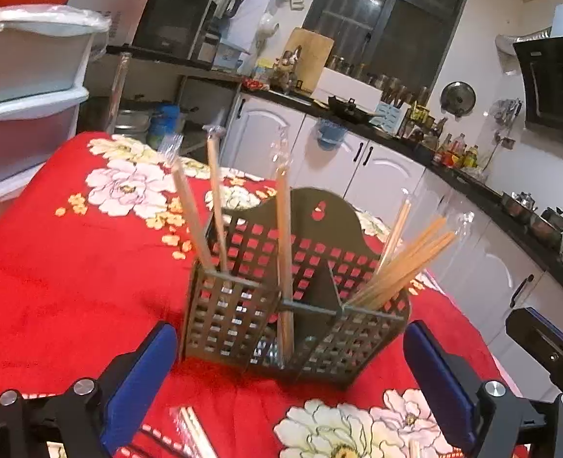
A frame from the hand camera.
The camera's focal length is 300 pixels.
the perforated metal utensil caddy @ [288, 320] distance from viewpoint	230 millimetres.
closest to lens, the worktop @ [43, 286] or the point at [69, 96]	The worktop @ [43, 286].
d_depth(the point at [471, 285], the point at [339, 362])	736 millimetres.
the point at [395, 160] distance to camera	1752 millimetres.
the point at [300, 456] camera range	189 millimetres.
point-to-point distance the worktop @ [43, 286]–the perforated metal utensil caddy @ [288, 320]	246 millimetres.
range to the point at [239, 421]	205 millimetres.
